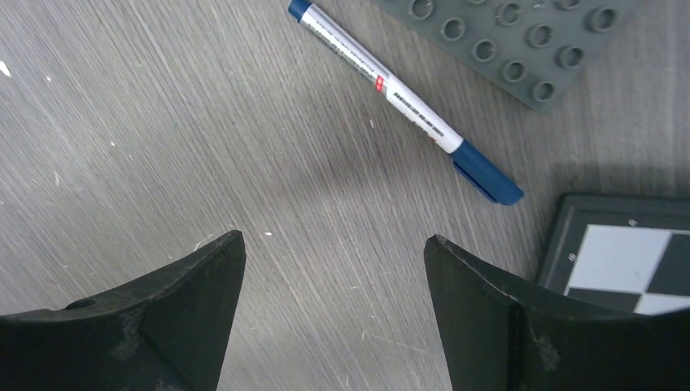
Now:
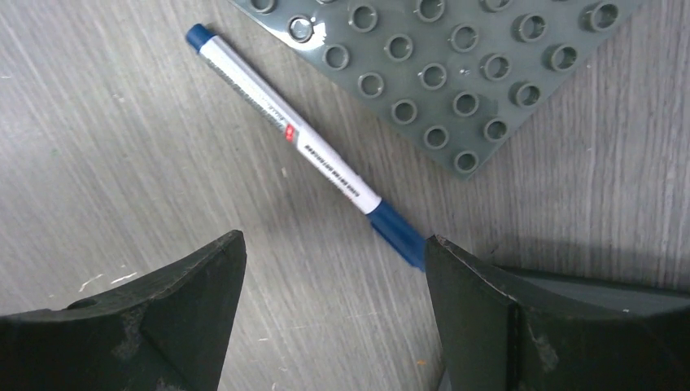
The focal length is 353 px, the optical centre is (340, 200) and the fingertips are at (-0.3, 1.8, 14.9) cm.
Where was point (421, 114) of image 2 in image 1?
[500, 50]
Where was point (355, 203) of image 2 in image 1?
[439, 143]
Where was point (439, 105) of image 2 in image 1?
[517, 40]
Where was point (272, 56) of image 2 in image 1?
[359, 17]
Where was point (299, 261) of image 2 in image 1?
[386, 208]
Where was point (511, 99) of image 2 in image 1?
[586, 25]
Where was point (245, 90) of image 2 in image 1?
[340, 48]
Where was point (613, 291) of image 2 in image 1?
out of view
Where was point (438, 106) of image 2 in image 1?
[516, 41]
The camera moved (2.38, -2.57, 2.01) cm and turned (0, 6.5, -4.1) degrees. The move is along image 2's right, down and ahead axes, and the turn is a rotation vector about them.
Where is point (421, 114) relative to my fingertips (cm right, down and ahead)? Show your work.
In image 1: (500, 50)
Lens distortion: small
Corrected for the turn = (500, 50) rotated by (0, -6.5, 4.1) degrees = (464, 67)
Shift in y = 67 - 114 = -47 px
Pixels from centre = 67 - 200 = -133 px
Depth = (focal length · move down - pixels from centre · move ahead) / shift = (353 · (-2.57) - (-133) · 2.01) / (-47) = (-907.21 - (-267.33)) / (-47) = -639.88 / (-47) = 13.6 cm
Right of the camera = (x - centre x) · depth / focal length = (421 - 340) · 13.6 / 353 = 3.1 cm
Down from the camera = (y - centre y) · depth / focal length = (114 - 200) · 13.6 / 353 = -3.3 cm
From the fingertips = (right, down, depth) - fingertips = (3.1, -3.3, 13.6) - (-0.3, 1.8, 14.9) = (3.4, -5.1, -1.3) cm
Between the fingers? no
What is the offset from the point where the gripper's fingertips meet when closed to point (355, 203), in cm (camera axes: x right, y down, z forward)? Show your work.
In image 1: (439, 143)
Lens distortion: small
Corrected for the turn = (439, 143) rotated by (0, -6.5, 4.1) degrees = (401, 150)
Shift in y = 150 - 203 = -53 px
Pixels from centre = 150 - 200 = -50 px
Depth = (focal length · move down - pixels from centre · move ahead) / shift = (353 · (-2.57) - (-50) · 2.01) / (-53) = (-907.21 - (-100.5)) / (-53) = -806.71 / (-53) = 15.2 cm
Right of the camera = (x - centre x) · depth / focal length = (355 - 340) · 15.2 / 353 = 0.6 cm
Down from the camera = (y - centre y) · depth / focal length = (203 - 200) · 15.2 / 353 = 0.1 cm
From the fingertips = (right, down, depth) - fingertips = (0.6, 0.1, 15.2) - (-0.3, 1.8, 14.9) = (0.9, -1.7, 0.3) cm
Between the fingers? maybe
